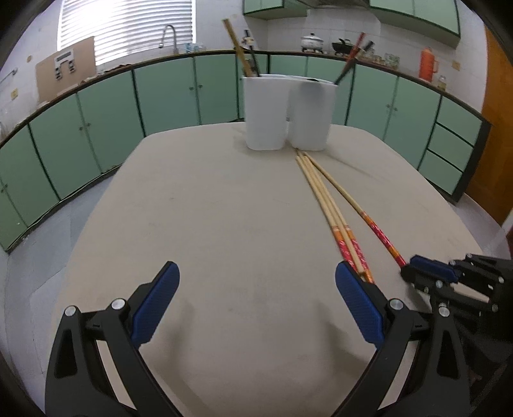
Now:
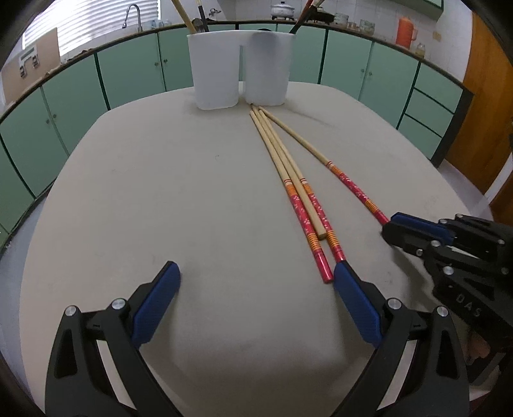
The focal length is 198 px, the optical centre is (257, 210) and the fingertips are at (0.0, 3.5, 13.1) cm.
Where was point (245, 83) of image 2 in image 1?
[291, 128]
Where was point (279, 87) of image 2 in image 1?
[322, 134]
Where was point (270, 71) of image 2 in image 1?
[315, 119]
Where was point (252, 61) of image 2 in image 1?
[299, 108]
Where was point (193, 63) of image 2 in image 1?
[246, 105]
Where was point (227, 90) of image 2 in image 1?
[276, 134]
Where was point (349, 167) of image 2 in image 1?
[378, 216]
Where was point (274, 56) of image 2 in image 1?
[319, 106]
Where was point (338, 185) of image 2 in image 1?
[369, 232]
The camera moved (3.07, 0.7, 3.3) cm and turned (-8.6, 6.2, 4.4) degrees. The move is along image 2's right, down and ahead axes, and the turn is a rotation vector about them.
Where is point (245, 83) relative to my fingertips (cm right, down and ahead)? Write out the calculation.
Match in image 1: (291, 128)
Lens distortion: too large to triangulate
Depth by eye ~ 24.8 cm
Right of the camera ~ -1.8 cm
Down from the camera ~ -18.7 cm
Offset = (right, down, depth) - fingertips = (-1.8, -18.7, 24.8) - (0.0, 3.5, 13.1) = (-1.8, -22.2, 11.7) cm
Between the fingers? no
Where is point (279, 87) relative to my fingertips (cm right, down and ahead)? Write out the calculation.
Match in image 1: (322, 134)
Lens distortion: too large to triangulate
Depth by eye ~ 25.0 cm
Right of the camera ~ 3.3 cm
Down from the camera ~ -18.2 cm
Offset = (right, down, depth) - fingertips = (3.3, -18.2, 25.0) - (0.0, 3.5, 13.1) = (3.3, -21.7, 11.9) cm
Between the fingers? no
